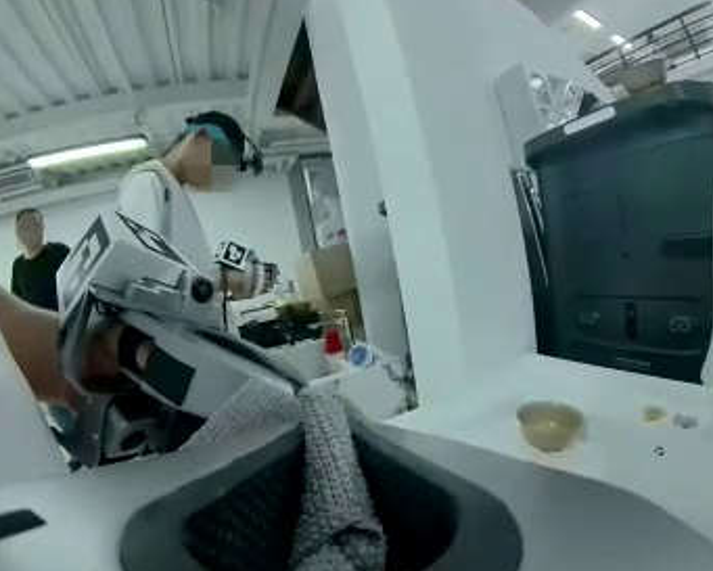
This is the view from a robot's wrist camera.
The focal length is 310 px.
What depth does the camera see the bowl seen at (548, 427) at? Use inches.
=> 19.6
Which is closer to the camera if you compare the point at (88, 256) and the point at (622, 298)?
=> point at (88, 256)
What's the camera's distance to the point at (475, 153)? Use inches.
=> 25.5
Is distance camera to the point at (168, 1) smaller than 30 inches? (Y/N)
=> N.
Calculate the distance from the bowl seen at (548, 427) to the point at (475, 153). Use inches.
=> 22.1
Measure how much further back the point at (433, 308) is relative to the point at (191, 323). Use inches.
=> 20.5
